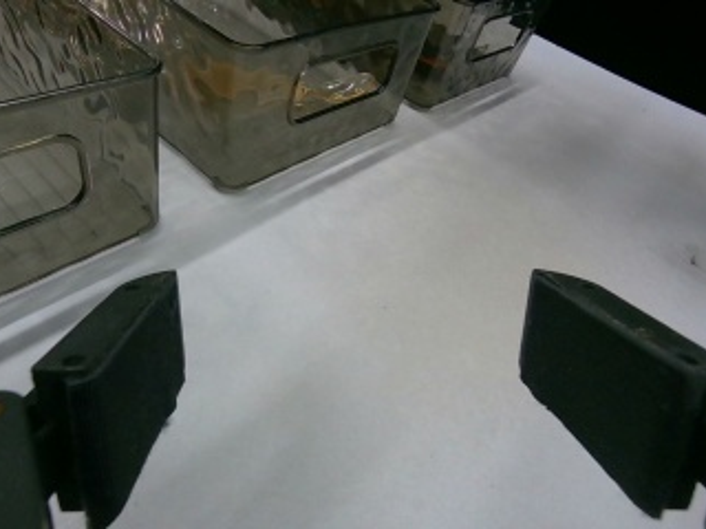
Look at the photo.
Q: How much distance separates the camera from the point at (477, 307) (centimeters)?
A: About 23.2 centimeters.
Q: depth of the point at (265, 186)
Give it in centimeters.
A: About 25.0 centimeters.
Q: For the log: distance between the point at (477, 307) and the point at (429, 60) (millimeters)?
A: About 188 millimeters.
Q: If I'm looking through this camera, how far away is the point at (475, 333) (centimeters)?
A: About 22.0 centimeters.
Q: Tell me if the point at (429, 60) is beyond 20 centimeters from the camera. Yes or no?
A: Yes.
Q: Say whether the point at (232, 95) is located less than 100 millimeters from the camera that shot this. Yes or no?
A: No.
